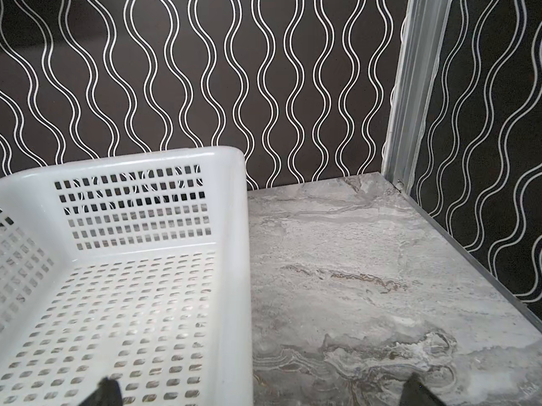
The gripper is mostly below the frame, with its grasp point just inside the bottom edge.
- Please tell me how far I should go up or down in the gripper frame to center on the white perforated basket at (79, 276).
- 3.6in down
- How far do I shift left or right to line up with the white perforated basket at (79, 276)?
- 7.9in to the left
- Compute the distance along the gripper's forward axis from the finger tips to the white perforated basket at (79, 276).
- approx. 8.0in
